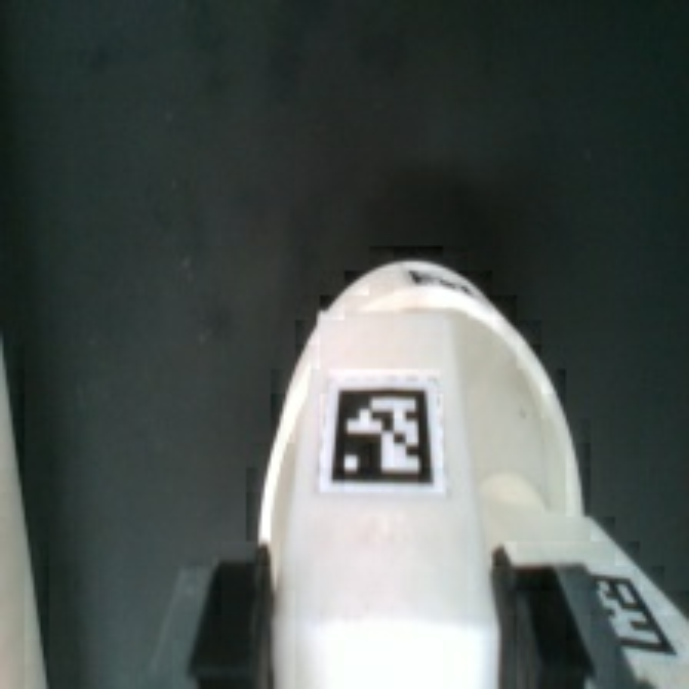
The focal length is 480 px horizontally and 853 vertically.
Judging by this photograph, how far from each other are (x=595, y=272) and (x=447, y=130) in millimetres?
59

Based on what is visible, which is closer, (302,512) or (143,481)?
(302,512)

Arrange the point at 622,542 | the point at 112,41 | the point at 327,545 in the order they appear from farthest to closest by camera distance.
the point at 622,542, the point at 112,41, the point at 327,545

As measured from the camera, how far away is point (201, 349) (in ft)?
0.566

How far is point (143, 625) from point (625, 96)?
0.203 m

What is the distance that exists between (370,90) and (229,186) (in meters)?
0.051

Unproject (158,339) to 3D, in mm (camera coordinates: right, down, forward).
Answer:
(-67, 0, 172)

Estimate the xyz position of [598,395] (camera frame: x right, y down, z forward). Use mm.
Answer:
(90, 11, 177)

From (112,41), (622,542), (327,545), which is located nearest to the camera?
(327,545)

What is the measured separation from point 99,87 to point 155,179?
0.93 inches

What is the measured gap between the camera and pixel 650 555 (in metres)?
0.185

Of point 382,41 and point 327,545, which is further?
point 382,41

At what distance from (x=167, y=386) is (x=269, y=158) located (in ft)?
0.192

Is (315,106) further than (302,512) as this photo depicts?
Yes

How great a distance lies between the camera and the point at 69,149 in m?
0.164

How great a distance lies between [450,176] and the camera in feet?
0.545

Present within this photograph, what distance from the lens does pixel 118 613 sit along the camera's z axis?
185 mm

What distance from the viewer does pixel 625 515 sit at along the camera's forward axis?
18.3 centimetres

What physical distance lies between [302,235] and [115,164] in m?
0.064

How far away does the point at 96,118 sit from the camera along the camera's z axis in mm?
162

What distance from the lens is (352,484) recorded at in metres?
0.086

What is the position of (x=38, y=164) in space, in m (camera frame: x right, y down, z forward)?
(-0.105, -0.033, 0.164)

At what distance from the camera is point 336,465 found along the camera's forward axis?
8.8 cm
